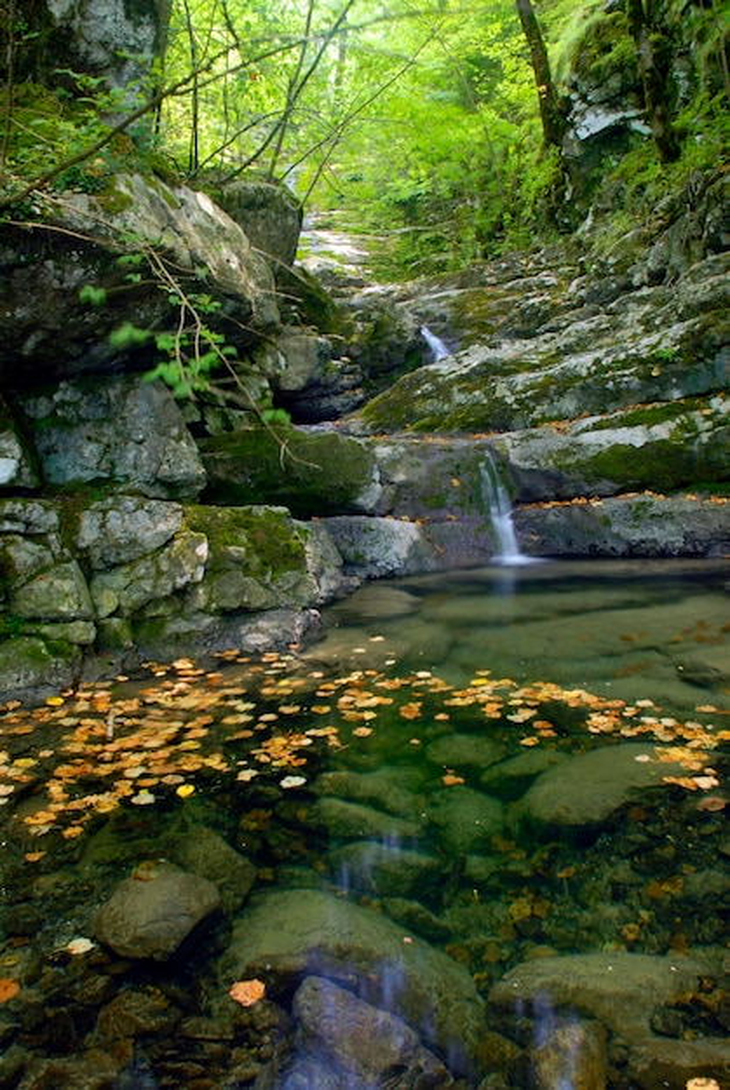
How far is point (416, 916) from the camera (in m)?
2.785
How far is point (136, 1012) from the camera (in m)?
2.258
